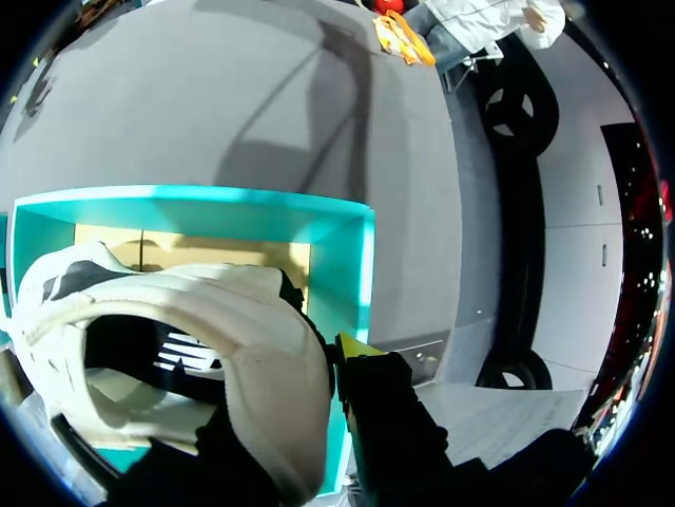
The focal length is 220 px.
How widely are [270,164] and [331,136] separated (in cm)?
9.6

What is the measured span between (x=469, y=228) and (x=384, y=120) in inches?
58.58

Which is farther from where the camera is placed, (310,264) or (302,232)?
(310,264)

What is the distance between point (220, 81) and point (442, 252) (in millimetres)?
449

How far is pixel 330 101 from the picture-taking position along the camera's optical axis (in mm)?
284

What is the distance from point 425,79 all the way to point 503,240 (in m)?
1.91

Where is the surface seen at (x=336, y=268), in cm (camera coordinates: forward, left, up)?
(18.2, -0.7, -1.4)

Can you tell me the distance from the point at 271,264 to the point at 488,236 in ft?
6.25

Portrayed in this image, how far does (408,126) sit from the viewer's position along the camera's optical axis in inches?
12.94

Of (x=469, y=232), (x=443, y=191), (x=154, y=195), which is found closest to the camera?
(x=154, y=195)

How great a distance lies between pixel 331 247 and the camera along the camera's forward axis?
0.20 meters

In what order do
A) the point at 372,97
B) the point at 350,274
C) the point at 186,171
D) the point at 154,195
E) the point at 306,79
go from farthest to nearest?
the point at 372,97 > the point at 306,79 > the point at 186,171 > the point at 350,274 > the point at 154,195

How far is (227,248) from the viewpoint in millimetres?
237

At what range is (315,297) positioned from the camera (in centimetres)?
23.6

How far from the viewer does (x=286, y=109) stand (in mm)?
263

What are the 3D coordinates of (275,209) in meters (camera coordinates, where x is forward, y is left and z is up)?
(0.133, 0.032, 0.026)

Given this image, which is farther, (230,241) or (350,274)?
(230,241)

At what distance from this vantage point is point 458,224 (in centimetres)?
36.0

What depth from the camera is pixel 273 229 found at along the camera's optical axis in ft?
0.63

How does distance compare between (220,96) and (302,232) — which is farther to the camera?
(220,96)

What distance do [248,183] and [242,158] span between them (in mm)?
34

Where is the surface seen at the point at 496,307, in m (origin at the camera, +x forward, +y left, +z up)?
(1.590, -1.551, -0.522)

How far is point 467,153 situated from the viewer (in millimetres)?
1458
